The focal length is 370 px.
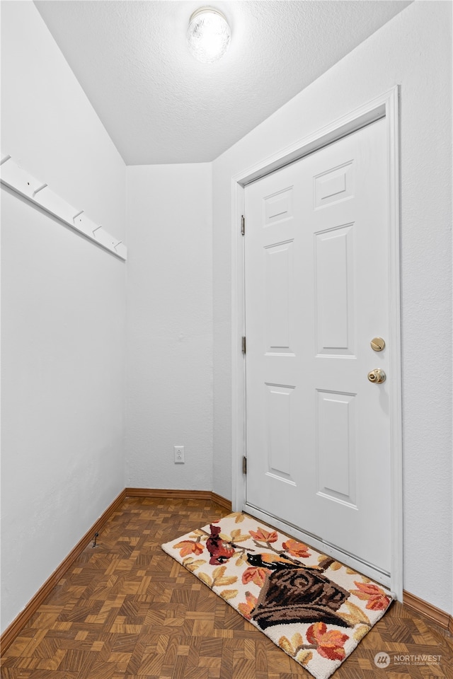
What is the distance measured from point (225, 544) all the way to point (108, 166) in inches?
89.9

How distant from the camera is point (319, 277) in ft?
6.04

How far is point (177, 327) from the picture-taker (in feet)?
8.32

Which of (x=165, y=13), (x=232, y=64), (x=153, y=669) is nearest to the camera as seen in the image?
(x=153, y=669)

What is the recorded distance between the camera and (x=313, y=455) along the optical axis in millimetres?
1872

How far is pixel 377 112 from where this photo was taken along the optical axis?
5.14 ft

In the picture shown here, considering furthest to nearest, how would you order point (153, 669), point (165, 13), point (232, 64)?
1. point (232, 64)
2. point (165, 13)
3. point (153, 669)

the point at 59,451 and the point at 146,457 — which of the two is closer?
the point at 59,451

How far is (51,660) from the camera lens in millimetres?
1203

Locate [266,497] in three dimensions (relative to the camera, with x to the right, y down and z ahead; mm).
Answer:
(233, 920, 2125)

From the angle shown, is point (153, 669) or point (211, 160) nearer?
point (153, 669)

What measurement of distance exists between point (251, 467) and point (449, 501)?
3.74 feet

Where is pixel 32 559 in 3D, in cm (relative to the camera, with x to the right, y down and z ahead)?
(-75, 85, 141)

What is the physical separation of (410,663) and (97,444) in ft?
5.43

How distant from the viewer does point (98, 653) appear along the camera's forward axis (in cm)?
123

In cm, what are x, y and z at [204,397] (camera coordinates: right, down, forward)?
(-15, 40, 251)

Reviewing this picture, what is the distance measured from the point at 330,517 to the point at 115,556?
3.53 feet

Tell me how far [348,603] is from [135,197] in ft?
8.56

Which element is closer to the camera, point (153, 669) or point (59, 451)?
point (153, 669)

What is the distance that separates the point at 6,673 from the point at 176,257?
7.12ft

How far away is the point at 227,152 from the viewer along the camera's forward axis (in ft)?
7.83

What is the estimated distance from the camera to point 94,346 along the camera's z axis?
2041 mm

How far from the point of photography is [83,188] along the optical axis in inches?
75.3
